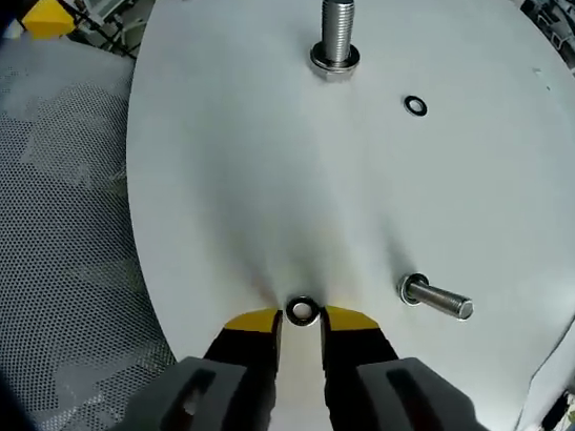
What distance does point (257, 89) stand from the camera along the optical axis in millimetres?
149

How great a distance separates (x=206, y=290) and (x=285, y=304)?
0.172 feet

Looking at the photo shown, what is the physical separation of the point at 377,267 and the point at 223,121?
145 mm

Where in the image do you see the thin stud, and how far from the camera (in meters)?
(435, 298), 0.079 meters

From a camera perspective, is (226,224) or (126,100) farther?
(126,100)

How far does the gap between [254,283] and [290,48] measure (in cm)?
18.7

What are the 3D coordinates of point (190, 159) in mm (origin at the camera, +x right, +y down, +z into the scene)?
(-70, -41, 147)

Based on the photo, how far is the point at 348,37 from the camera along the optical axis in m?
0.104

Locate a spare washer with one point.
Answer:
(415, 105)

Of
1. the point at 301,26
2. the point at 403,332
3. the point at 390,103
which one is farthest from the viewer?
the point at 301,26

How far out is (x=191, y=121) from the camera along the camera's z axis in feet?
0.499

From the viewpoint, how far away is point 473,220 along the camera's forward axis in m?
0.117

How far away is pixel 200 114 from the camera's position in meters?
0.152

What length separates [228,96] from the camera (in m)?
0.151

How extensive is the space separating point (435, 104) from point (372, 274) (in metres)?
0.140

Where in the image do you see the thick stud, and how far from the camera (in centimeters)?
[336, 33], 10.0 centimeters

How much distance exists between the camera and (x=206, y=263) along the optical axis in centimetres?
13.6

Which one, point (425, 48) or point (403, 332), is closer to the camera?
point (403, 332)

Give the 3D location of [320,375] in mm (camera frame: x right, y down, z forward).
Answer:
(21, 106, 118)

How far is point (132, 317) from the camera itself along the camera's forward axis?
0.502 ft
